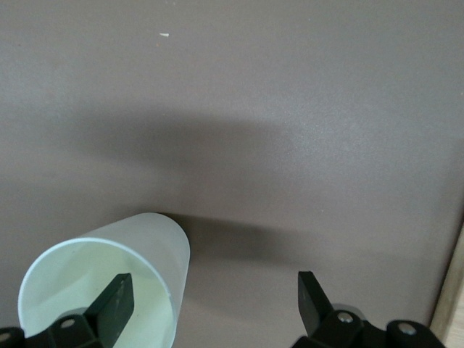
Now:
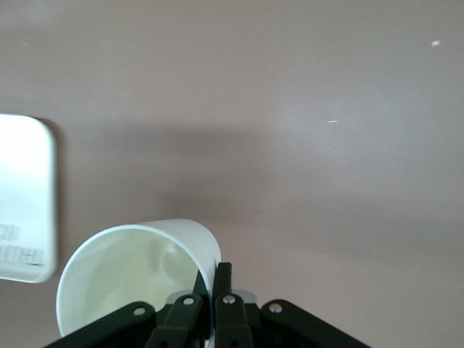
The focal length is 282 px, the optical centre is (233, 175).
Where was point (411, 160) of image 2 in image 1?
[281, 110]
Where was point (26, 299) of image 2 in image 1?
out of view
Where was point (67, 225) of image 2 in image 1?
out of view
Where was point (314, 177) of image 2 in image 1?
[131, 126]
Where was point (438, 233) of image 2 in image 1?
[316, 230]
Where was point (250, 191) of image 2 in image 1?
[33, 140]
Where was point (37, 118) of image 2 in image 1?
out of view
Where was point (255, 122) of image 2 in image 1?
[42, 25]
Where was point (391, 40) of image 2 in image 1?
out of view
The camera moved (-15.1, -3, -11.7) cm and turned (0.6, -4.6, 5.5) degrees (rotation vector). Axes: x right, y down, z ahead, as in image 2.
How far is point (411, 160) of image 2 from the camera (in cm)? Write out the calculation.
Same point in image 1: (281, 110)
Lens distortion: small
Without the rotation = (281, 110) rotated by (-0.6, 4.6, -5.5) degrees = (298, 107)
Parallax in x = 298 − 411 = -113 px
Pixels from centre = 298 − 233 = 65 px
Depth = (focal length × move right − pixels from centre × move ahead) / parallax = (282 × (-15.1) − 65 × (-11.7)) / (-113) = (-4258.2 − (-760.5)) / (-113) = -3497.7 / (-113) = 31.0 cm
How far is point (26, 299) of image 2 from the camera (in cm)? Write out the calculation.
Same point in image 1: out of view, so can't triangulate
Depth ≈ 39.3 cm
